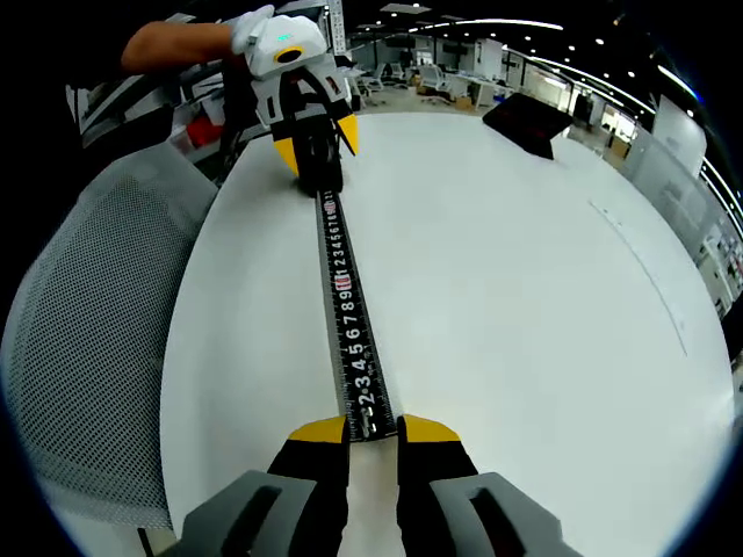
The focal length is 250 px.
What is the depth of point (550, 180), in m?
0.288
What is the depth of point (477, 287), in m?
0.178
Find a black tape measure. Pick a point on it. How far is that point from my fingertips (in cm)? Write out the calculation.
Where the fingertips would meet: at (382, 406), depth: about 12.5 cm
Black tape measure: at (360, 380), depth: about 12.9 cm
Ahead = object depth - fingertip depth = 12.9 - 12.5 = 0.4 cm
Right of the fingertips: about -1.2 cm
Down from the fingertips: about -1.5 cm
Straight-line distance = sqrt(ahead^2 + right^2 + down^2) = sqrt(0.4^2 + (-1.2)^2 + (-1.5)^2) = 2.0 cm
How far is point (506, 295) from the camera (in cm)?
17.2
